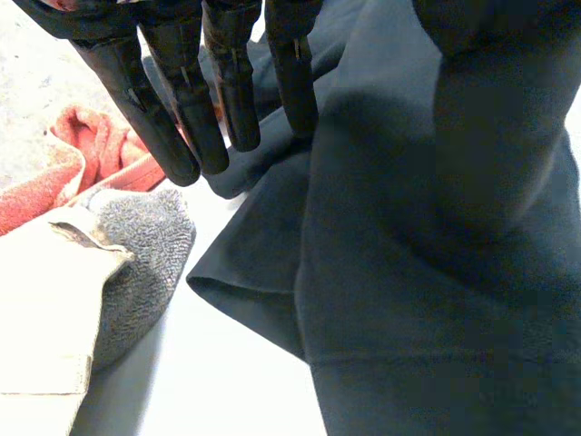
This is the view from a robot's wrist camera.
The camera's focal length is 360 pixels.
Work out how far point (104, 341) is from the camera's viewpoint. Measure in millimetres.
201
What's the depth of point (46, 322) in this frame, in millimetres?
160
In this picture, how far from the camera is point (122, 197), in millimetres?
283
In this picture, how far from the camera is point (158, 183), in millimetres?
372
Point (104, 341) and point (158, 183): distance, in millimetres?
205
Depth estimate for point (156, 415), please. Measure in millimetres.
171
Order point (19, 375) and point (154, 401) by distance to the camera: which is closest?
point (19, 375)
